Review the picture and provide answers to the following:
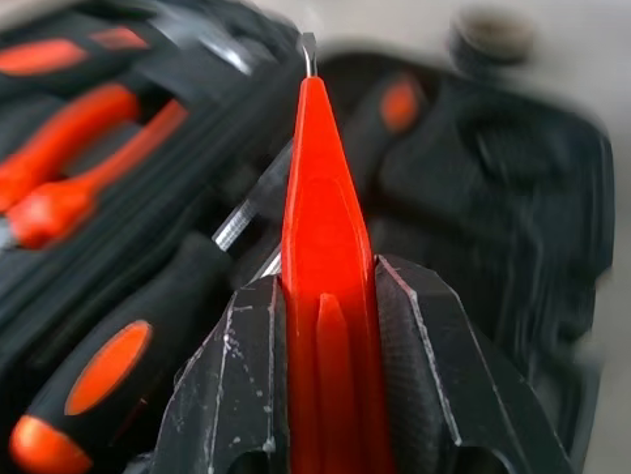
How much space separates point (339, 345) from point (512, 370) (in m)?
0.028

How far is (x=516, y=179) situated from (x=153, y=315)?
15.1 cm

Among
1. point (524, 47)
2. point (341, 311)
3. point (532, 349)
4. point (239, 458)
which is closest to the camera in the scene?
point (239, 458)

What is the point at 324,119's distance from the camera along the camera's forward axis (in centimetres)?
11.5

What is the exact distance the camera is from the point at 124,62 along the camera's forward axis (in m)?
0.224

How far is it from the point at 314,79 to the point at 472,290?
90 mm

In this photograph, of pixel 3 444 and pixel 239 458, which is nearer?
pixel 239 458

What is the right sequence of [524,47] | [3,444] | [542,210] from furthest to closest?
1. [524,47]
2. [542,210]
3. [3,444]

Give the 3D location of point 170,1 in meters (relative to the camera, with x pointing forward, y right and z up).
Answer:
(0.280, -0.079, 0.128)

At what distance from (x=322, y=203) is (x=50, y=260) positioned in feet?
0.293

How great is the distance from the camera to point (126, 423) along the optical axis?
0.124 meters

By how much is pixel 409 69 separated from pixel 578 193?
0.320 feet

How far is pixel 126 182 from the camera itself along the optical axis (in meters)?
0.170

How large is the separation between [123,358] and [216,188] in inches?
2.75

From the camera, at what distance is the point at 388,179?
0.200 meters

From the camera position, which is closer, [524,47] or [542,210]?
[542,210]

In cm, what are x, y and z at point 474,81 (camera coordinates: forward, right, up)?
(24.6, 7.3, 7.2)

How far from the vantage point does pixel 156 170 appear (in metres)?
0.174

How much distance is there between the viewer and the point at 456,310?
73 mm

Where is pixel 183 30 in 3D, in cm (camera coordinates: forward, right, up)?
(25.9, -6.6, 10.4)

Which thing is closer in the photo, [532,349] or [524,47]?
[532,349]

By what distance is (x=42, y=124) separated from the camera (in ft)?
0.624

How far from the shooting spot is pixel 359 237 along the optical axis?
0.098 metres
